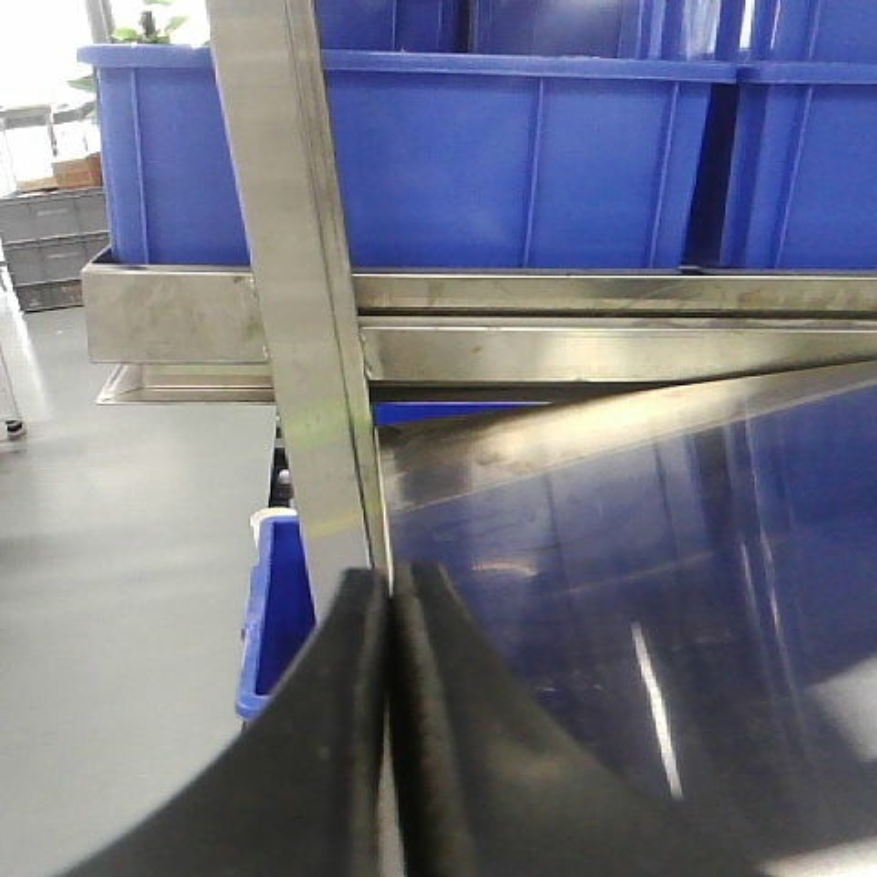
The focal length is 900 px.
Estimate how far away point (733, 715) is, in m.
0.337
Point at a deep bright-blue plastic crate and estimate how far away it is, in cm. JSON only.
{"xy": [428, 165], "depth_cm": 67.7}
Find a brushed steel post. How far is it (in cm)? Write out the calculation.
Pixel: (291, 274)
Edges: (259, 309), (354, 296)
Size in the image = sqrt((354 - 259)^2 + (309 - 296)^2) = 96 px
True size: about 6.4 cm
Distance = focal length * true size / size in the image = 900 * 6.4 / 96 = 60.0 cm
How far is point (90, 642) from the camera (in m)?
1.776
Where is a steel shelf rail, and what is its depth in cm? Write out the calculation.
Pixel: (647, 329)
Edges: (677, 320), (677, 380)
Size in the image = 380 - 320 = 60 px
True size: about 4.3 cm
Distance = focal length * true size / size in the image = 900 * 4.3 / 60 = 64.5 cm
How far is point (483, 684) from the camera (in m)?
0.087
